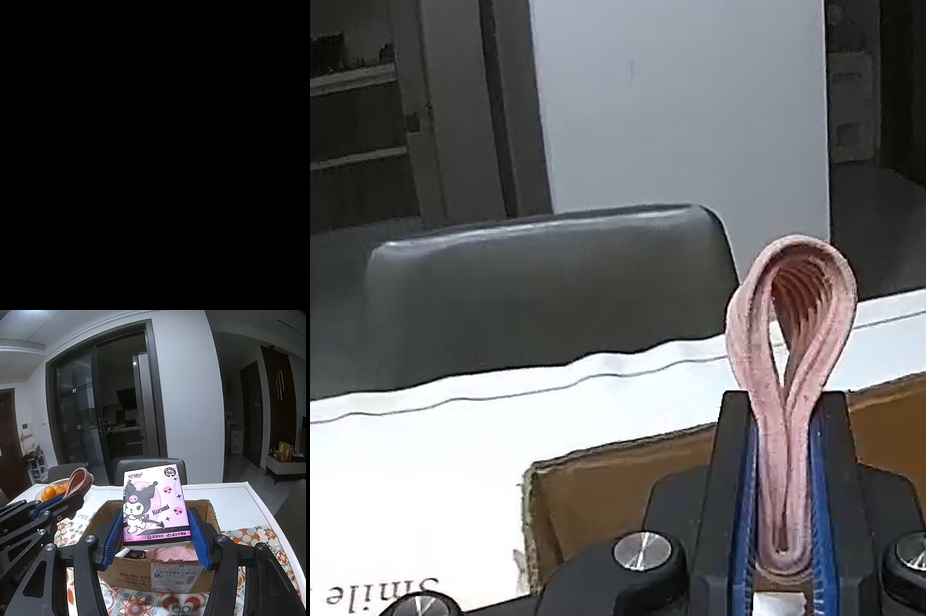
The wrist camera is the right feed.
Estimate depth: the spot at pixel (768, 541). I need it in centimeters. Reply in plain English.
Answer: The depth of the spot at pixel (768, 541) is 10.7 cm.
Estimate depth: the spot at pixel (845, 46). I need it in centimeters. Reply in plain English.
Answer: The depth of the spot at pixel (845, 46) is 336.1 cm.
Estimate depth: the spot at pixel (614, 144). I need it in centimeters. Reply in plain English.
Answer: The depth of the spot at pixel (614, 144) is 138.0 cm.
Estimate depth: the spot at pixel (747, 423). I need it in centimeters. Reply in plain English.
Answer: The depth of the spot at pixel (747, 423) is 10.8 cm.
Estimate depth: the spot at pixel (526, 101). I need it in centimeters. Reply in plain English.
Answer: The depth of the spot at pixel (526, 101) is 133.9 cm.
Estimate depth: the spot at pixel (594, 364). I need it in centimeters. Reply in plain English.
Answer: The depth of the spot at pixel (594, 364) is 63.3 cm.
